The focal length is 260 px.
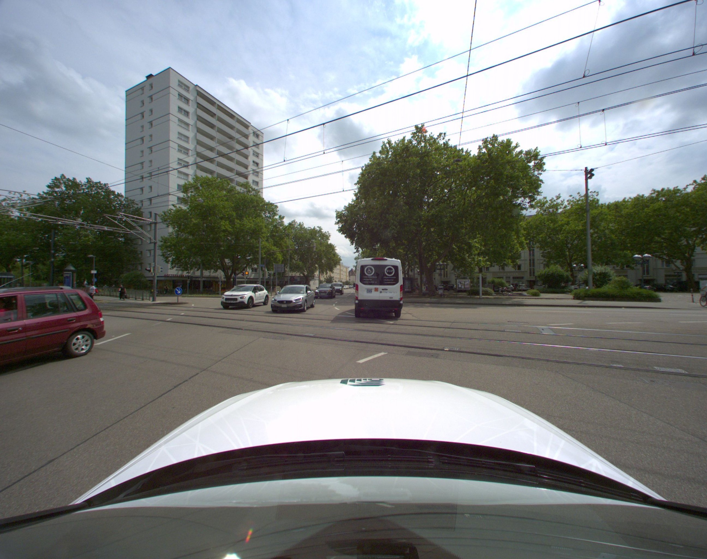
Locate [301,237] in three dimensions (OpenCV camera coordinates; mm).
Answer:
(-14483, -10279, 67453)

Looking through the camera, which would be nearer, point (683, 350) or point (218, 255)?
point (683, 350)

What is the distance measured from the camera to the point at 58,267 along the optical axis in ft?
173

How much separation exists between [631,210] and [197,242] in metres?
71.3

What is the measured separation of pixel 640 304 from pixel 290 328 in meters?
24.2

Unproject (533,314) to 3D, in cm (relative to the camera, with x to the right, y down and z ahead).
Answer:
(861, 176, 1299)

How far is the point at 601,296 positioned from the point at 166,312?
3166 cm

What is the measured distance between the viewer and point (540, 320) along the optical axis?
33.7 feet

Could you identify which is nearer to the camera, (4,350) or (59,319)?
(4,350)

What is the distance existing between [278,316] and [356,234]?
19231mm

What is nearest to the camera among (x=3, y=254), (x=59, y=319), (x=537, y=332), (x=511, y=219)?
(x=59, y=319)

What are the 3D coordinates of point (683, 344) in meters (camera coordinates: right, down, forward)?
(7.46, 1.51, 6.07)

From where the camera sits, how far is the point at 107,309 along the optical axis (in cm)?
643

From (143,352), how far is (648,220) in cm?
6303

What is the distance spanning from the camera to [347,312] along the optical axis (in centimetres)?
1394

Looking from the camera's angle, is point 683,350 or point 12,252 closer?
point 683,350

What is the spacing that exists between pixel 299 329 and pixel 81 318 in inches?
199

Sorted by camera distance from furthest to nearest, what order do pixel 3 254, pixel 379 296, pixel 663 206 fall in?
pixel 3 254 → pixel 663 206 → pixel 379 296

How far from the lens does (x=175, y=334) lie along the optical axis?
807cm

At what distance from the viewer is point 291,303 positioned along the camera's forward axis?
44.4ft

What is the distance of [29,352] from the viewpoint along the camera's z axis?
4.82 metres

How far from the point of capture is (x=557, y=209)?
1975 inches

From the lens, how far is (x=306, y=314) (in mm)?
13043
